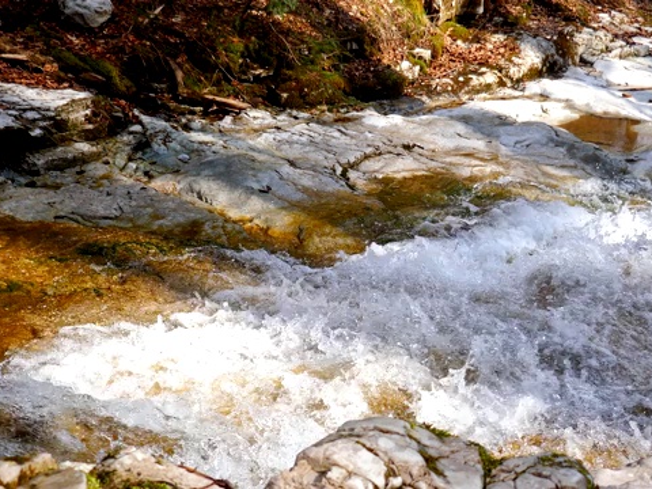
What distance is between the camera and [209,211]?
696cm

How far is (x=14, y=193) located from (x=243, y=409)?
4.29 m

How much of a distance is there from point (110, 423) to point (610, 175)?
7.65 metres

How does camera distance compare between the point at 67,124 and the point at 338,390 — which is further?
the point at 67,124

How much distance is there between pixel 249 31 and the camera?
11.9m

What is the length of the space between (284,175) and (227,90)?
12.1ft

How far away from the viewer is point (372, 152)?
356 inches

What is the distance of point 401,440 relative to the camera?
9.09 feet

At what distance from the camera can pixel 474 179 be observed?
27.0 ft

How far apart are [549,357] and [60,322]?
3.82 m

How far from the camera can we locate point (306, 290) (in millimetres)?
5638

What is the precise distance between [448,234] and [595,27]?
13.4m

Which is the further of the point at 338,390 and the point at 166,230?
the point at 166,230

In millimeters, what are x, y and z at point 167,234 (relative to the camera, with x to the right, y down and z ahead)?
(-1641, -106, 6379)

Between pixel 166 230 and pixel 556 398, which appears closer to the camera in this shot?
pixel 556 398

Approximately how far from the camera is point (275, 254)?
6280mm

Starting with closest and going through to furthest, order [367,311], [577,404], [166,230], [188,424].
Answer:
1. [188,424]
2. [577,404]
3. [367,311]
4. [166,230]

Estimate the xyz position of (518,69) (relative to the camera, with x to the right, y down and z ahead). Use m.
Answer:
(4.33, -3.94, 14.04)

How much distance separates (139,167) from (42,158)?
3.65ft

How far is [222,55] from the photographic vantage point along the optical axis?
437 inches

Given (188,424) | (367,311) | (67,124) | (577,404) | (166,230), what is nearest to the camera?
(188,424)

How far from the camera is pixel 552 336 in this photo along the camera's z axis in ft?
16.9

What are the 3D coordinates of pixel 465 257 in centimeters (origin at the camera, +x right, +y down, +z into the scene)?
(144, 13, 643)
